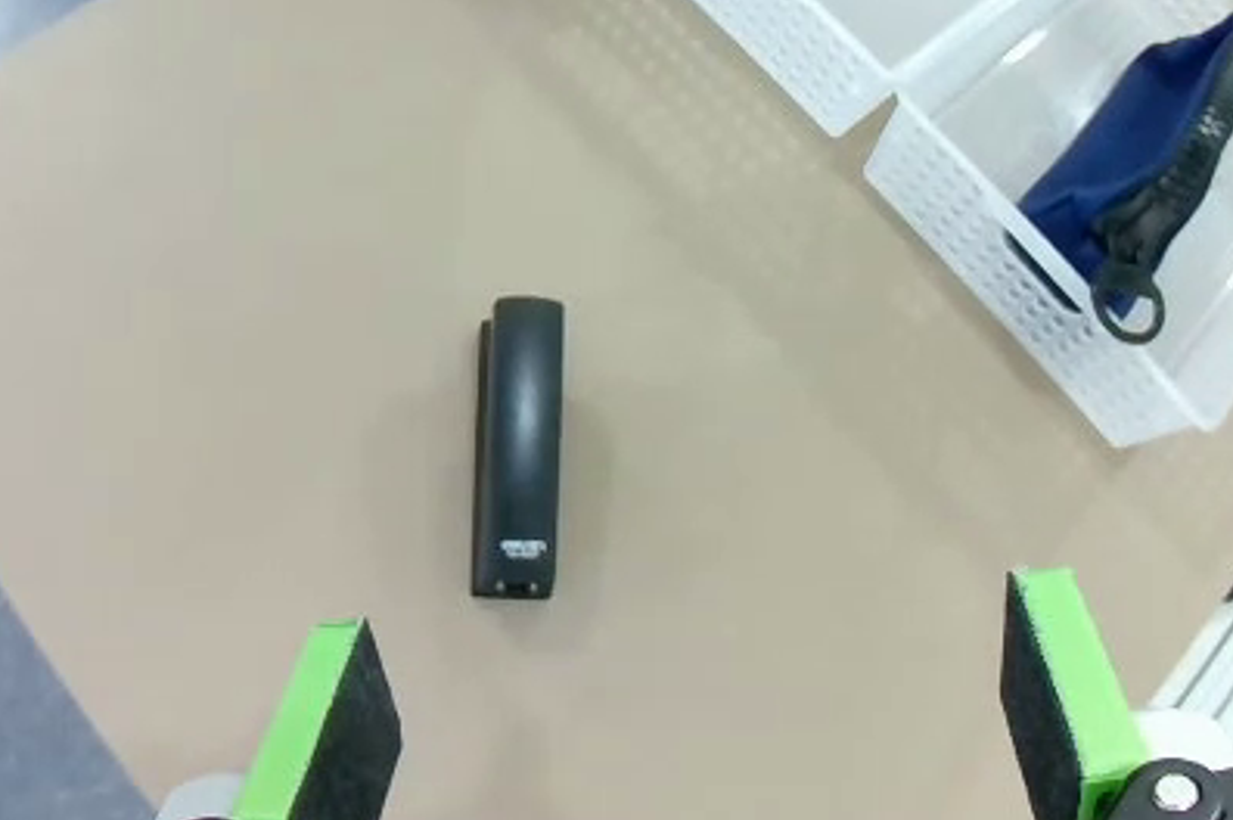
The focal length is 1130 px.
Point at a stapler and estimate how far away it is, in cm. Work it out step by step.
Position in the image: (517, 448)
Endpoints: (513, 598), (522, 297)
Size in the image = sqrt((522 - 513)**2 + (598 - 297)**2) = 301 px
True size ~ 11.6 cm
Distance from the camera = focal length * true size / size in the image = 1130 * 11.6 / 301 = 43.5 cm
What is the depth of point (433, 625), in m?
0.439
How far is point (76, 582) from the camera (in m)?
0.417
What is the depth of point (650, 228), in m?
0.525
